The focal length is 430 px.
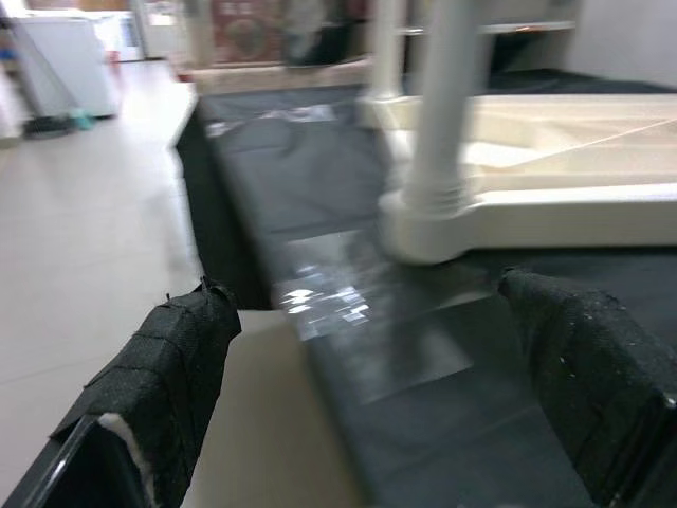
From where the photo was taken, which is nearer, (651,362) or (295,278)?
(651,362)

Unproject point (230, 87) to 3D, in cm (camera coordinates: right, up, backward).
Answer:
(-28.1, 41.8, -111.4)

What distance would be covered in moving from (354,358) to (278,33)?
1117 millimetres

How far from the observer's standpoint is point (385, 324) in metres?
0.24

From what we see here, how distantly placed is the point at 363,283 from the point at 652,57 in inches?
36.45

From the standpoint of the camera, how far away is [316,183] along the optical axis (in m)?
0.42

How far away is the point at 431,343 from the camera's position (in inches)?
9.00

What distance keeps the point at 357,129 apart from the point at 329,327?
390 mm

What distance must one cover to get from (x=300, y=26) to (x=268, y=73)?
0.494ft

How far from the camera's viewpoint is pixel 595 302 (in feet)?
0.25

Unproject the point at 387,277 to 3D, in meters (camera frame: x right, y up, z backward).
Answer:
(0.031, -0.018, -0.283)

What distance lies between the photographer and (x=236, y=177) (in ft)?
1.49

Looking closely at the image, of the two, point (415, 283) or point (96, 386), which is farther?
point (415, 283)

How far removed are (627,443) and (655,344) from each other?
0.01 meters

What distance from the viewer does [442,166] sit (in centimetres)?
26.2

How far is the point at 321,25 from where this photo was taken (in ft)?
3.83

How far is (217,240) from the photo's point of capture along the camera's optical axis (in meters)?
0.91

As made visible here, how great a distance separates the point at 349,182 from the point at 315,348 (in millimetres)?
228

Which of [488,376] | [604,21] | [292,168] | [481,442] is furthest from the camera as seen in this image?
[604,21]

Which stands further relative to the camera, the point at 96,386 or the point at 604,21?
the point at 604,21

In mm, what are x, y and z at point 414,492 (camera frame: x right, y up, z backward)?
(28, -89, -159)

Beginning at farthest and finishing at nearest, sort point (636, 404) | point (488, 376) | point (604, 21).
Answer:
point (604, 21) → point (488, 376) → point (636, 404)

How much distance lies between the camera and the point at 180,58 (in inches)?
45.58
